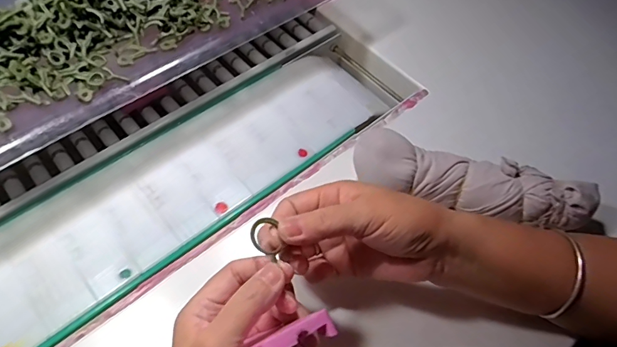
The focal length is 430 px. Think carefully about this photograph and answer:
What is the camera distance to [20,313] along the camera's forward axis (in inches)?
13.09

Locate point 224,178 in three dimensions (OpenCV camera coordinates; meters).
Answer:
(-0.079, 0.005, 0.405)

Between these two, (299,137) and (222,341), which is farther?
(299,137)

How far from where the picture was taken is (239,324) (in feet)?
0.78

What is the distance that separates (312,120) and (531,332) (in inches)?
10.64

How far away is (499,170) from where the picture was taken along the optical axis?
37.3cm

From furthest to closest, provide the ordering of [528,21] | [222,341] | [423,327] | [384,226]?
1. [528,21]
2. [423,327]
3. [384,226]
4. [222,341]

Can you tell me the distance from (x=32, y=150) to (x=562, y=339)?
0.43 meters

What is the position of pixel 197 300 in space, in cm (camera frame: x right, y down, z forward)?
(-7.0, 7.9, 27.2)

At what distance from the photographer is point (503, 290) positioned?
1.012 feet

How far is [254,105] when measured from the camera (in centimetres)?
44.4

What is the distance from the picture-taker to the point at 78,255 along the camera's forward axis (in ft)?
1.18

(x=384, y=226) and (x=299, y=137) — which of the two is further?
(x=299, y=137)

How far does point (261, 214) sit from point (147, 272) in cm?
10.6

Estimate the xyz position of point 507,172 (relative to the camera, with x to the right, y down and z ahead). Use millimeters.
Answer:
(170, -1, 371)

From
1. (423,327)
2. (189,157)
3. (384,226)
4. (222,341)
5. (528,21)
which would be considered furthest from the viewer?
(528,21)

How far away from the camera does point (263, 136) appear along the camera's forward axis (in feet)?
1.41

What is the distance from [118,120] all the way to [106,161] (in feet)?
0.18

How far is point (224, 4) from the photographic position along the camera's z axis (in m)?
0.39

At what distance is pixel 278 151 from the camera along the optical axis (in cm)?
42.6

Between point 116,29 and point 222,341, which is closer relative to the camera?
point 222,341

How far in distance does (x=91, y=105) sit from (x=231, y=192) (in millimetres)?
137

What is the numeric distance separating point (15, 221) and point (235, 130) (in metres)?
0.21
